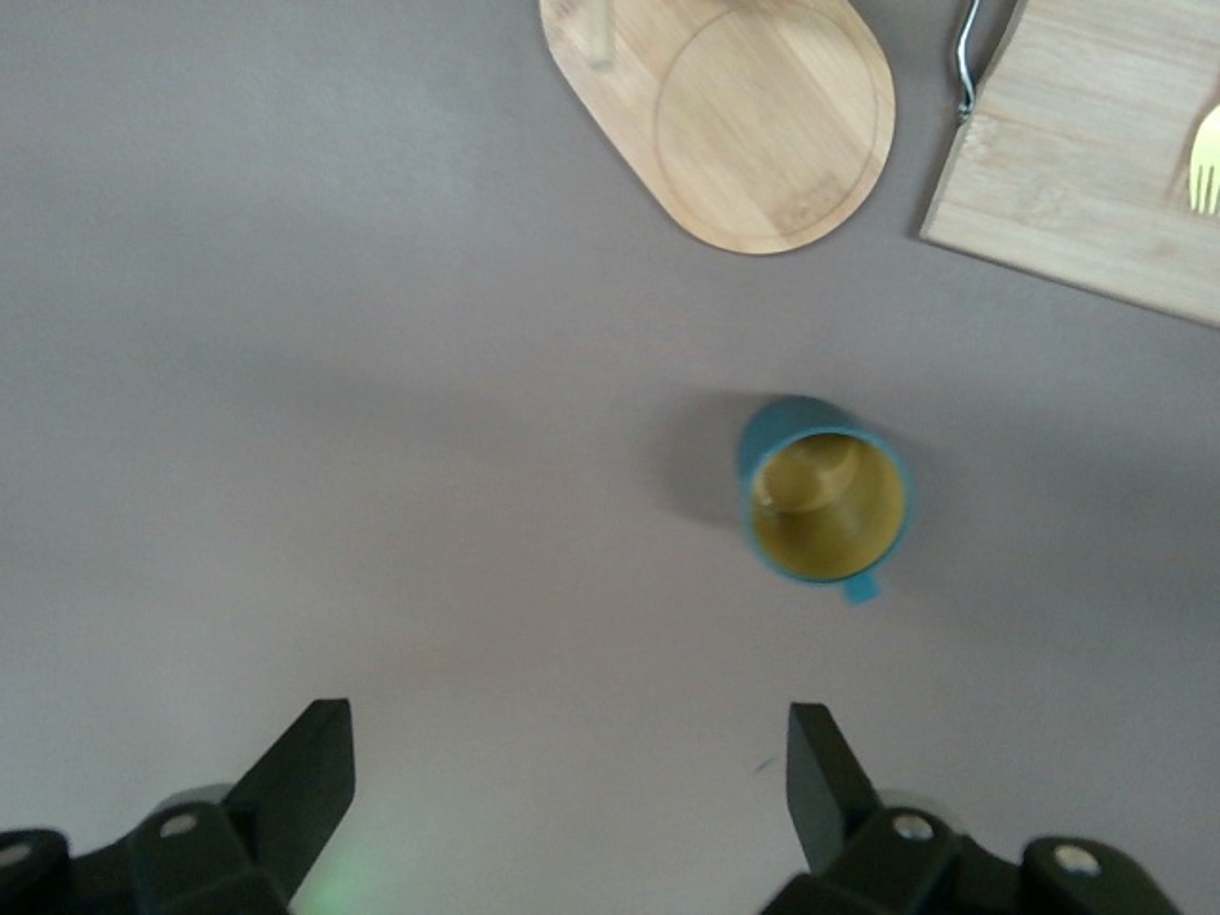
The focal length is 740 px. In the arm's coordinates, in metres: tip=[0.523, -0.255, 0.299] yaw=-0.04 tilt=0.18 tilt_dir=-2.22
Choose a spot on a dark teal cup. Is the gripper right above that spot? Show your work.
Dark teal cup: at (824, 504)
Where the gripper would land: (648, 450)
Error right in the image ≈ 0.107 m
Error up in the image ≈ -0.033 m
Image right, in the arm's axes = (cos(yaw), sin(yaw)) = (cos(-0.04), sin(-0.04)) = (0.999, -0.040)
Image up, in the arm's axes = (-sin(yaw), cos(yaw)) = (0.040, 0.999)
Move = error right × image right + error up × image up = 0.107 × (0.999, -0.040) + (-0.033) × (0.040, 0.999) = (0.106, -0.037) m
Goal = tip + move = (0.523, -0.255) + (0.106, -0.037) = (0.629, -0.292) m
Length of the move = √(0.106² + (-0.037)²) = 0.112 m
Lined up (within 0.02 m)? 0.112 ≥ 0.02, so no
